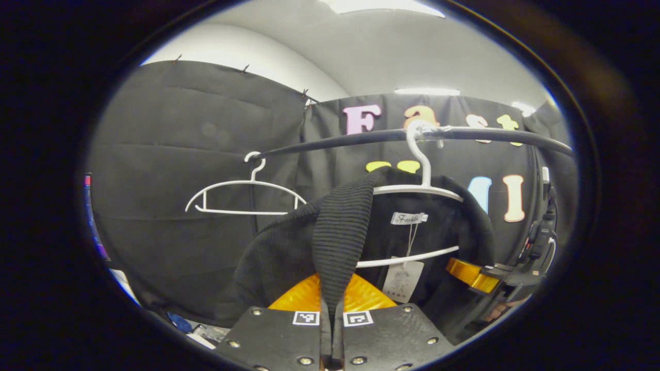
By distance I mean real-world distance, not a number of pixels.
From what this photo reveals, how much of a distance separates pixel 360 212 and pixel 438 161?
976 millimetres

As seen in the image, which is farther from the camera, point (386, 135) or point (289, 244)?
point (386, 135)

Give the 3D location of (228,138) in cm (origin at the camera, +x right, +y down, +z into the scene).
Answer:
(-58.1, -31.0, 77.2)

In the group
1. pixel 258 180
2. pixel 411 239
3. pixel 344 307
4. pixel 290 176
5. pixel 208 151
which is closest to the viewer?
pixel 344 307

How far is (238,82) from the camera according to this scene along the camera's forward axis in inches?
29.20

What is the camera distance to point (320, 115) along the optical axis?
51.08 inches

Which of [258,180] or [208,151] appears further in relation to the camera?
[258,180]

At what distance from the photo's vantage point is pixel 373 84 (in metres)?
2.099

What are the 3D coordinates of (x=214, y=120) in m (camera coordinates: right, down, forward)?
(-0.642, -0.417, 0.679)

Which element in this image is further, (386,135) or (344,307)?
(386,135)

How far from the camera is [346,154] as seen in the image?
1.175 meters

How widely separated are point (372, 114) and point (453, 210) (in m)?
1.110

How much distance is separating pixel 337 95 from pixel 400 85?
109.1 cm

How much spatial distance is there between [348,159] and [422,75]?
79.99 inches

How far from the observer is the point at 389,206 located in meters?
0.191

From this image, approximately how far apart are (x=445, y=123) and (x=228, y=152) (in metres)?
1.372

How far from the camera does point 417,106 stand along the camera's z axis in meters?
0.909

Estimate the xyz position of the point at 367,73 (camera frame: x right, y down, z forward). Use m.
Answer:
(0.554, -1.853, 1.810)

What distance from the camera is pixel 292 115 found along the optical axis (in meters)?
1.201

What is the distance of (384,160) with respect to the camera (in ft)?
3.383

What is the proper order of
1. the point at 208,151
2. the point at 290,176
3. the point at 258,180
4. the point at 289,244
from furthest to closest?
the point at 290,176, the point at 258,180, the point at 208,151, the point at 289,244

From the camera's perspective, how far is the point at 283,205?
116.9 cm

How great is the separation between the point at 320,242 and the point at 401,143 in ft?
3.396
